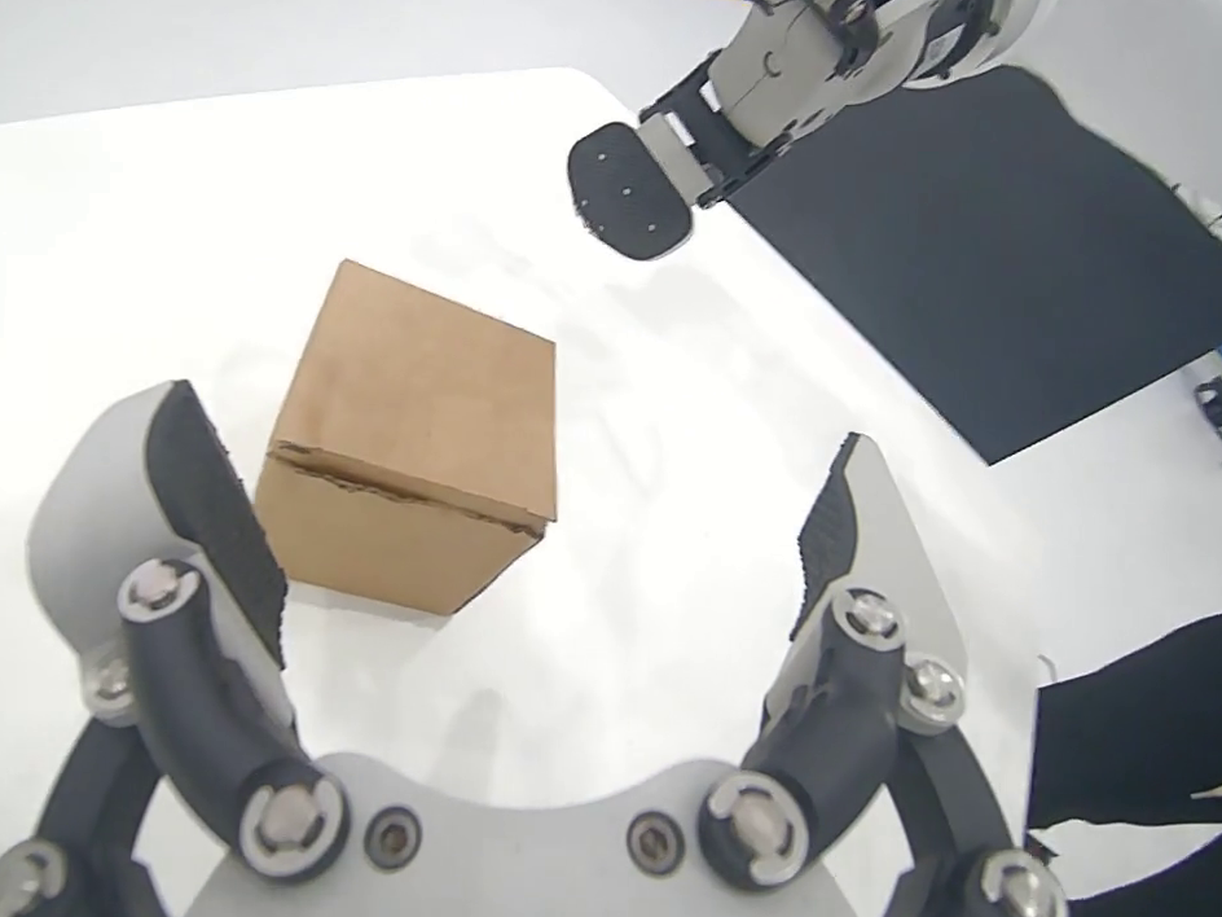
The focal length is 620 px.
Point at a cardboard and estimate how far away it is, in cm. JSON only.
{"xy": [409, 469], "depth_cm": 16.7}
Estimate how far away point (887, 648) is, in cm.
7.8
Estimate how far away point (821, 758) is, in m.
0.065
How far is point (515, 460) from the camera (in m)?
0.186
